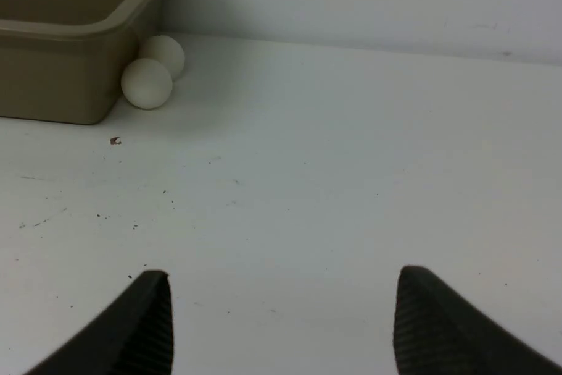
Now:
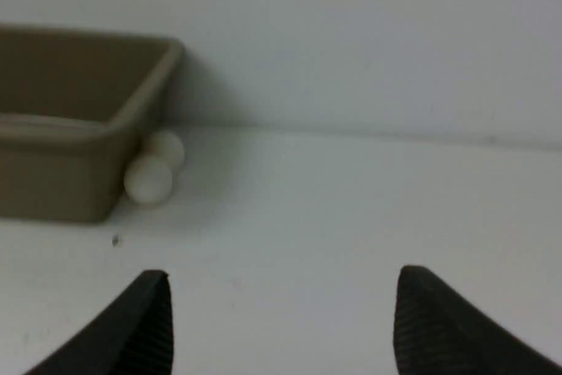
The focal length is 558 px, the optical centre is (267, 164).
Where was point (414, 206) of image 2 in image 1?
[421, 119]
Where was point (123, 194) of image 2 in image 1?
[121, 97]
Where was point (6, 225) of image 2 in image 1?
[0, 126]
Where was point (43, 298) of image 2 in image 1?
[39, 196]
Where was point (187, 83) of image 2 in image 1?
out of view
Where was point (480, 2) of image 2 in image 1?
out of view
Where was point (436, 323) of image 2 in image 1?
on the gripper
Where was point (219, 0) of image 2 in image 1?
out of view
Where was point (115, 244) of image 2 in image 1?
[112, 145]
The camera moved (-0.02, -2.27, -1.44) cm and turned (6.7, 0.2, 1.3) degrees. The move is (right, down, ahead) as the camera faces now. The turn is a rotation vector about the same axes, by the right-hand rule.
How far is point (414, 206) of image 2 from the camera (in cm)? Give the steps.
In image 1: (421, 119)
Lens distortion: small
With the camera's turn undone = (421, 119) rotated by (-6.7, -0.2, -1.3) degrees = (418, 181)
Disparity in y = 181 - 206 = -25 px
Pixels from centre = 181 - 164 = 17 px
Depth = (focal length * move down - pixels from centre * move ahead) / disparity = (558 * (-2.27) - 17 * (-1.44)) / (-25) = (-1266.66 - (-24.48)) / (-25) = -1242.18 / (-25) = 49.7 cm
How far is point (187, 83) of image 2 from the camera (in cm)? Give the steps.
In image 1: out of view, so can't triangulate
Depth ~ 60.2 cm
